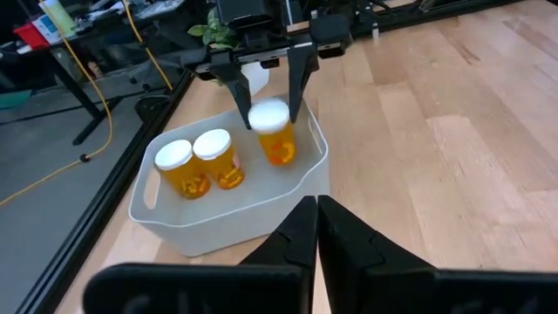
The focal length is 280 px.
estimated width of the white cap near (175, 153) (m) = 0.047
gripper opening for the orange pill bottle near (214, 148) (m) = 0.040
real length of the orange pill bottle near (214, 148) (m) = 0.074
